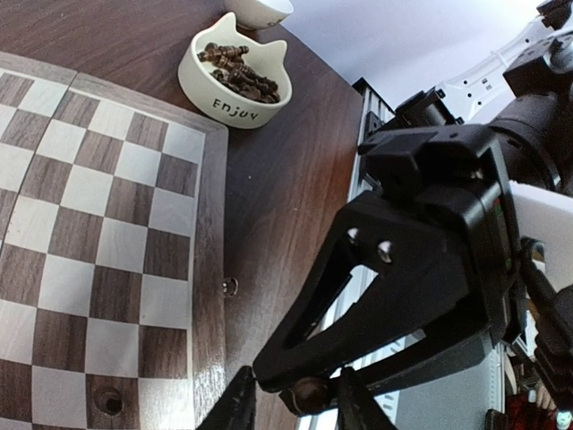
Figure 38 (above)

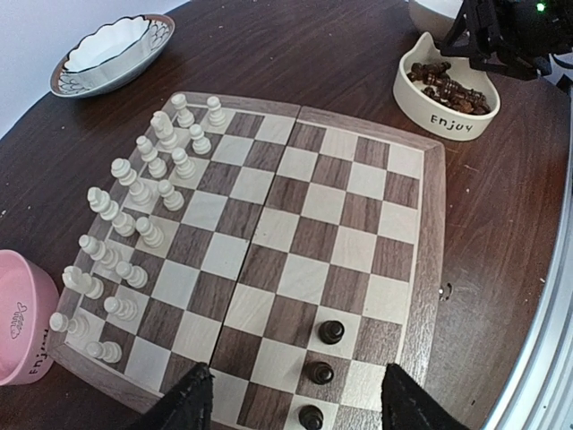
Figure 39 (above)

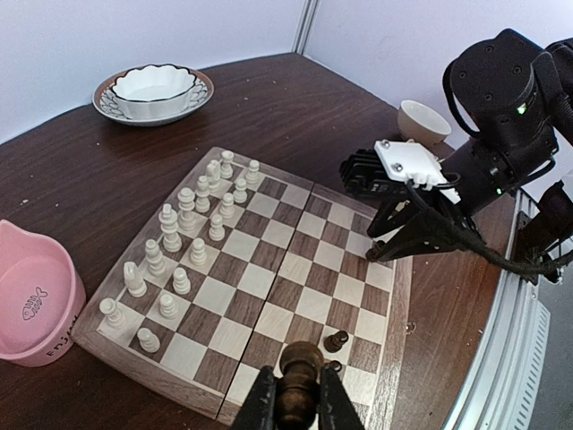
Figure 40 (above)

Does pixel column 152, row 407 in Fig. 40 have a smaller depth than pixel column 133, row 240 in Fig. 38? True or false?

False.

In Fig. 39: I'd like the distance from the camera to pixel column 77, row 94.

28.4 centimeters.

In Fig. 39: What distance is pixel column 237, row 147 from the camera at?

25.2 centimeters.

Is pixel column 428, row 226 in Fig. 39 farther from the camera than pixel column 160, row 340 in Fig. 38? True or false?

True.

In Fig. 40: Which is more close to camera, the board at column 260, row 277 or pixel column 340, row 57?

The board at column 260, row 277.

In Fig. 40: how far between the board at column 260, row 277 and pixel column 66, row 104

47.9 centimeters.

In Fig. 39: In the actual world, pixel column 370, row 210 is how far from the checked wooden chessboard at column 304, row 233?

5.4 centimeters.

